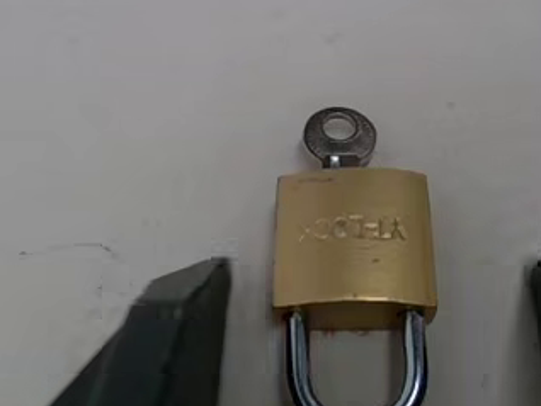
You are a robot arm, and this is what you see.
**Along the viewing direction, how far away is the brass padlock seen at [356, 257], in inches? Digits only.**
3.6

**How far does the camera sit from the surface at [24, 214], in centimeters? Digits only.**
10.6

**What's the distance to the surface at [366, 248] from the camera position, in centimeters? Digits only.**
9.2

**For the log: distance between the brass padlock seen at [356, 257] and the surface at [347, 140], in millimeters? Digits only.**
22

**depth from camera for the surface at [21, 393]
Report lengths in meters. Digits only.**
0.090

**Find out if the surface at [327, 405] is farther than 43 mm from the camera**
Yes.

